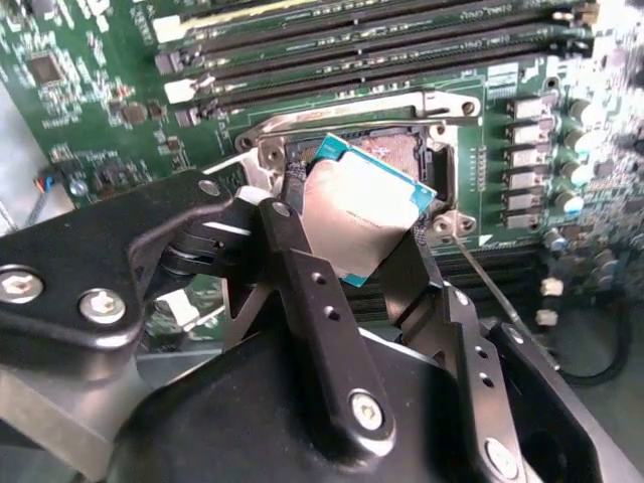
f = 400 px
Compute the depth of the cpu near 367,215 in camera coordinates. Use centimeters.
I'd estimate 14.6 centimeters.

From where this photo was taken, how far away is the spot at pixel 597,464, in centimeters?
That's 8.0 centimeters.

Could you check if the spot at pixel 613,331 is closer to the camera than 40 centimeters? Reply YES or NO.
YES

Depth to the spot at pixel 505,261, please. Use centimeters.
Maybe 19.7 centimeters.

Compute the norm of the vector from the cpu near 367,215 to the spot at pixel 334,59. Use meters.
I'd say 0.061 meters.

